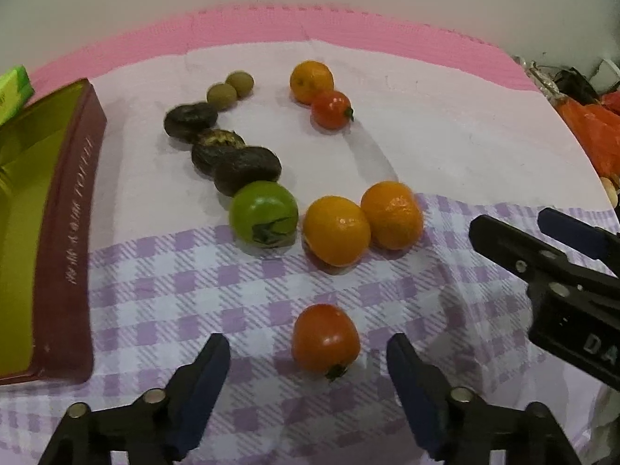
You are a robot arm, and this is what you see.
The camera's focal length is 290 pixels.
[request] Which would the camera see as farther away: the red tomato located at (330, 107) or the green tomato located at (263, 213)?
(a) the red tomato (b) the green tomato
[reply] a
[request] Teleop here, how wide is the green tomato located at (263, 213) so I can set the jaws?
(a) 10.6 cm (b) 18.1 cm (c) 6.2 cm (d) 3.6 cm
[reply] d
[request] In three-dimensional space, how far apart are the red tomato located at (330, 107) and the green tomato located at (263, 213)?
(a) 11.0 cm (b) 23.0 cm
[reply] a
